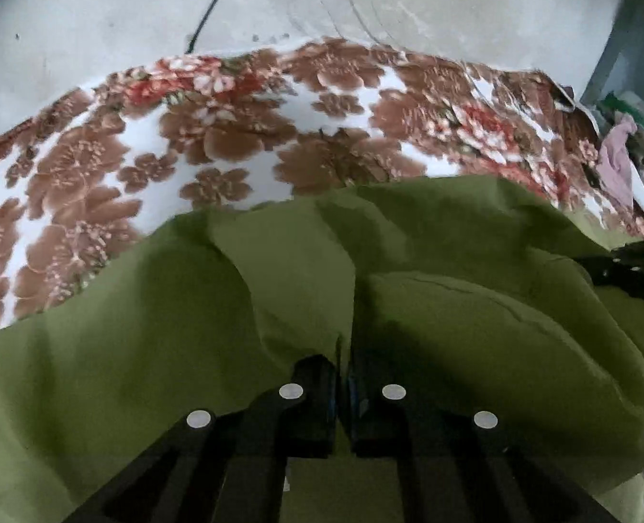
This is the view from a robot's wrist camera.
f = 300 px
camera range to the point at x=408, y=145: 43.1cm
the point at x=324, y=116 distance to camera: 43.8cm
distance from camera to the point at x=270, y=418: 6.6cm
the point at x=492, y=93 camera depth: 57.7cm
the point at x=122, y=126 z distance from camera: 35.9cm
estimated depth of the point at x=177, y=56: 44.4cm
depth reading for the point at x=470, y=108: 52.5cm
